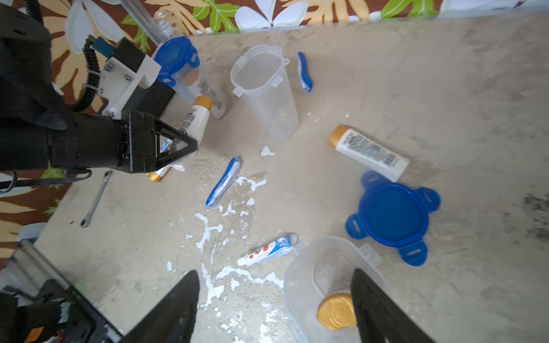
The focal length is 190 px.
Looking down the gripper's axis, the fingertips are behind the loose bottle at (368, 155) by 21.2 centimeters.
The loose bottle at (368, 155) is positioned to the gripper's right.
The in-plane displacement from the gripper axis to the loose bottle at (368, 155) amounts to 14.3 centimeters right and 2.3 centimeters down.
